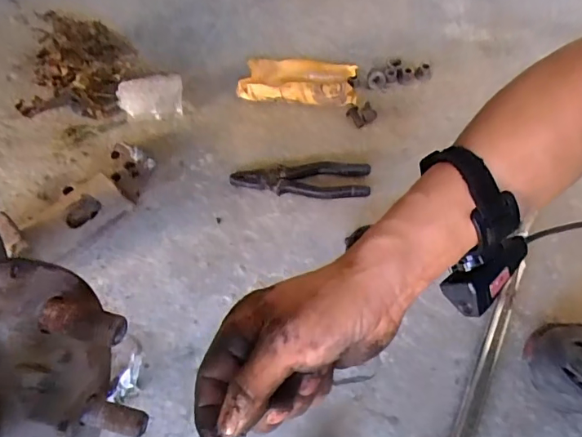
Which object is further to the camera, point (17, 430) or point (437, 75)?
point (437, 75)

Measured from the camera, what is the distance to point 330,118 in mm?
749

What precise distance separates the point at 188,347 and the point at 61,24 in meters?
0.529

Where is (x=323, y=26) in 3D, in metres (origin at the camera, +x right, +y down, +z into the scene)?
(0.059, -0.345, 0.863)

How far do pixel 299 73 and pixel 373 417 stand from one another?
0.528 m

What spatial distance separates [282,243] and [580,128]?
0.397 m

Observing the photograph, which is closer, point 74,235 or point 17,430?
point 17,430

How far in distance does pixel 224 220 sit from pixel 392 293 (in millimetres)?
408

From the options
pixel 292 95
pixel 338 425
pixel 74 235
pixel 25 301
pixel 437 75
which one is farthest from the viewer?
pixel 437 75

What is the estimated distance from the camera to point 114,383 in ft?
1.740

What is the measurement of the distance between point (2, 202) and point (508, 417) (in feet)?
2.258

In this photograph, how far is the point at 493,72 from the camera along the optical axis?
79.1 centimetres

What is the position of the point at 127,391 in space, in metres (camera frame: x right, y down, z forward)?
(-0.173, 0.185, 0.529)

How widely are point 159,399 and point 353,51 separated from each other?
2.022ft

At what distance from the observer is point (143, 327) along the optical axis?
0.575 m

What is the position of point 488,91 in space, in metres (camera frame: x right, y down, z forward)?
(0.321, -0.208, 0.760)

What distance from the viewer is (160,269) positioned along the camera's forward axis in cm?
62.4

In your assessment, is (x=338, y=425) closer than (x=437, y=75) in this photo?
Yes

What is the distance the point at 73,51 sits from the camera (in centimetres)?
72.5

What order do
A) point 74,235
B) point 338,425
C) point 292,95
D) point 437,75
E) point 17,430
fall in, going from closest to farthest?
point 17,430 < point 338,425 < point 74,235 < point 292,95 < point 437,75

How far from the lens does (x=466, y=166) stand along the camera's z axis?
12.13 inches

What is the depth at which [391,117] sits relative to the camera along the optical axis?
75.1 cm

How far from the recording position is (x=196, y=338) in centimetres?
57.4
